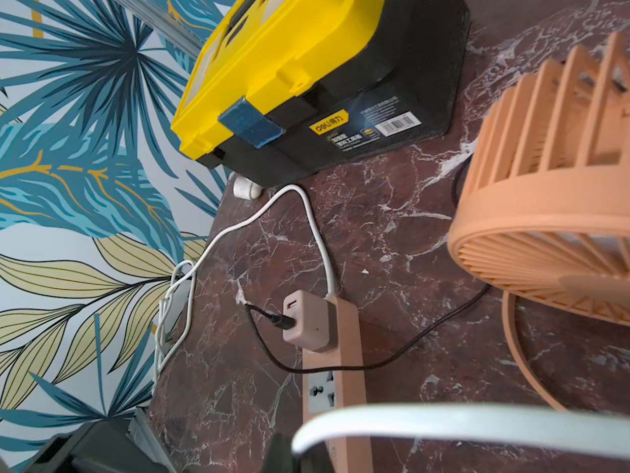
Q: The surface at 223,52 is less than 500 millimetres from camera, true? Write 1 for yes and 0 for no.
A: 1
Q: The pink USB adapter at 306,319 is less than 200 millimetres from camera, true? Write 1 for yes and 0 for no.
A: 0
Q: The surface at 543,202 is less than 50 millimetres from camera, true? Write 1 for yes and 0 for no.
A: 0
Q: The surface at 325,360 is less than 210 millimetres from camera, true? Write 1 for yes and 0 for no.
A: 0
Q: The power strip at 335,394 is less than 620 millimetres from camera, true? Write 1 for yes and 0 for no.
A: 1
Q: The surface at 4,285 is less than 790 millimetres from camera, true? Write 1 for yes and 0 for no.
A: 1
